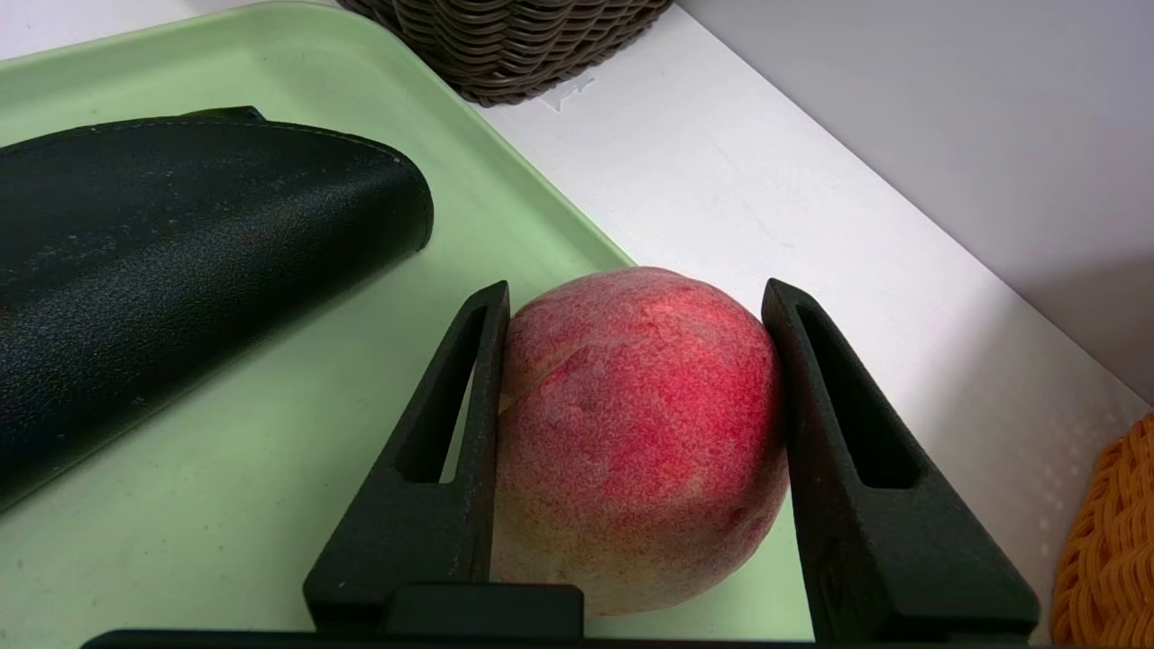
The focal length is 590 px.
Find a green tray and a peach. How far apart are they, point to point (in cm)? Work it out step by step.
Green tray: pixel (169, 539), depth: about 12.4 cm
Peach: pixel (643, 476), depth: about 9.8 cm
Difference in the image plane: about 10.1 cm
Depth difference = 12.4 - 9.8 = 2.6 cm
Distance = sqrt(difference in the image plane^2 + depth difference^2) = sqrt(10.1^2 + 2.6^2) = 10.4 cm
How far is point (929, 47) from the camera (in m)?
0.246
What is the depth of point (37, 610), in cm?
11.2
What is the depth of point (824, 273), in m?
0.239
